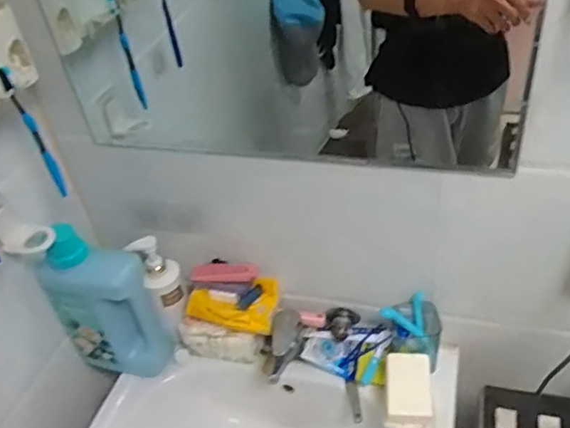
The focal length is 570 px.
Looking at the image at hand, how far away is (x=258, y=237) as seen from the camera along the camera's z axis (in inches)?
37.94

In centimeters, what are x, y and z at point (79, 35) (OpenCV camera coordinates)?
(-28.9, -25.1, 83.4)

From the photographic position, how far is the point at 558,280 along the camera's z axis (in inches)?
32.36

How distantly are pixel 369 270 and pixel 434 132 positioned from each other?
69.6cm

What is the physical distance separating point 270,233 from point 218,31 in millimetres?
803

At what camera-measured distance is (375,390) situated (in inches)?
36.35

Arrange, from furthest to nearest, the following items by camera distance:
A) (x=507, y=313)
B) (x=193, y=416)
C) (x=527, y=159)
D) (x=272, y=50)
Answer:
(x=272, y=50), (x=193, y=416), (x=507, y=313), (x=527, y=159)

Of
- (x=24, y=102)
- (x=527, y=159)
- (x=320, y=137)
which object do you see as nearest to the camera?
(x=527, y=159)

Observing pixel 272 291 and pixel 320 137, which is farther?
pixel 320 137

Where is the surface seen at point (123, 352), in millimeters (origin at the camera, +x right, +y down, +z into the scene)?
(-269, 231, 961)

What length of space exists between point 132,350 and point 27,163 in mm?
347

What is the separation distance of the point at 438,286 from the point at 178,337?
464mm

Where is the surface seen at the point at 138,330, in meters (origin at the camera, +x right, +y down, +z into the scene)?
(-0.240, 0.192, 0.945)

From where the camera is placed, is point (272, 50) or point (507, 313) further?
point (272, 50)

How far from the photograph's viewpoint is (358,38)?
2220 mm

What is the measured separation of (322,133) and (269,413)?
5.085 ft

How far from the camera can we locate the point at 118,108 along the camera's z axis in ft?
3.559

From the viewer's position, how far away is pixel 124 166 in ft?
3.188

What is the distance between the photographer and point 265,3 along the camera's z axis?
1688mm

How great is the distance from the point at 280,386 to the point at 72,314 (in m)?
0.368

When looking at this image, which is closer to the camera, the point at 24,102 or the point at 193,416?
the point at 24,102

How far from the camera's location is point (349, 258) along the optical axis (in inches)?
37.85

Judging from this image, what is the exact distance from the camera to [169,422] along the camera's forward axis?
0.973 m
